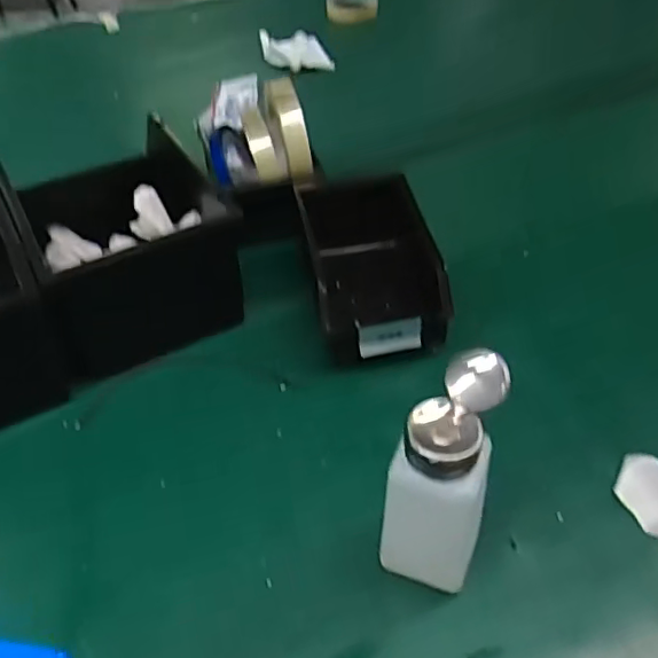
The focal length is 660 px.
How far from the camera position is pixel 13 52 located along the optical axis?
0.969 m

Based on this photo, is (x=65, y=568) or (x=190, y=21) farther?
(x=190, y=21)

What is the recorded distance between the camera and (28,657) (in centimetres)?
25.5

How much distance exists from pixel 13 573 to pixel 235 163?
433 millimetres

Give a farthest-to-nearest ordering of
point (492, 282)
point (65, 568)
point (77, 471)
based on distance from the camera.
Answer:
1. point (492, 282)
2. point (77, 471)
3. point (65, 568)

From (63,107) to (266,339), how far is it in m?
0.647

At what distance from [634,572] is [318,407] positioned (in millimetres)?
237

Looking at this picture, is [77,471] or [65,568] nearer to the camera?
[65,568]

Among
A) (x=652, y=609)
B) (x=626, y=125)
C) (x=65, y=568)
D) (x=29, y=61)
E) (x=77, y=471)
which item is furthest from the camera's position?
(x=29, y=61)

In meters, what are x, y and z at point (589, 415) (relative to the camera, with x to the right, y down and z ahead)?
(0.201, 0.067, 0.509)

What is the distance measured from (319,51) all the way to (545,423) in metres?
0.643

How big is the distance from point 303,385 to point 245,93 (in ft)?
1.178

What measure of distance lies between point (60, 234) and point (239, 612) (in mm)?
388

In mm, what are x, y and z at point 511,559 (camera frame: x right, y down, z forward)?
(116, 146, 419)

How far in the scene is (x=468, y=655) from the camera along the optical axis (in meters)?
0.382

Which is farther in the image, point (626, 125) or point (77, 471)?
point (626, 125)

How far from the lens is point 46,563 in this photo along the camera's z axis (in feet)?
1.420

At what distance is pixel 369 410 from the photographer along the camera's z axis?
49.1 cm

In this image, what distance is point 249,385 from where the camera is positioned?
0.525 m

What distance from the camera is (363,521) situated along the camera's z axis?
17.19 inches

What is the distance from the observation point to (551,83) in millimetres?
885

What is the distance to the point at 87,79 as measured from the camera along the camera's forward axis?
0.993 m

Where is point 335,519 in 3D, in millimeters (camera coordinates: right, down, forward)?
(4, 127, 441)
